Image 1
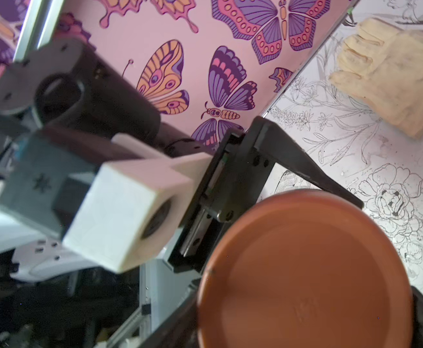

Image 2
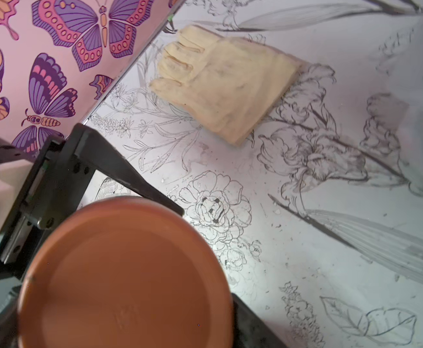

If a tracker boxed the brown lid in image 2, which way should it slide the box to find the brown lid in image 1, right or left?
right
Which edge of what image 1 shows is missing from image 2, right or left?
left
